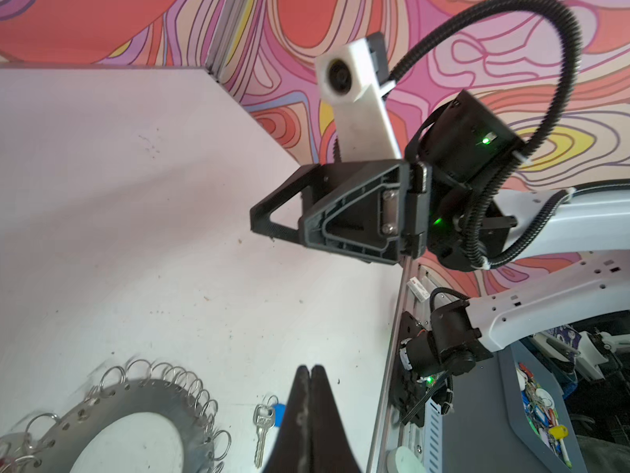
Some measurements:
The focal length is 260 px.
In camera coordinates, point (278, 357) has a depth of 36.1 cm.
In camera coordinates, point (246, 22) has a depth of 65.2 cm.
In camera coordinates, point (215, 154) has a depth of 51.4 cm.
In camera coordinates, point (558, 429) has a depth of 63.8 cm.
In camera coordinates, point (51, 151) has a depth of 33.2 cm.
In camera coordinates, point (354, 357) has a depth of 44.0 cm.
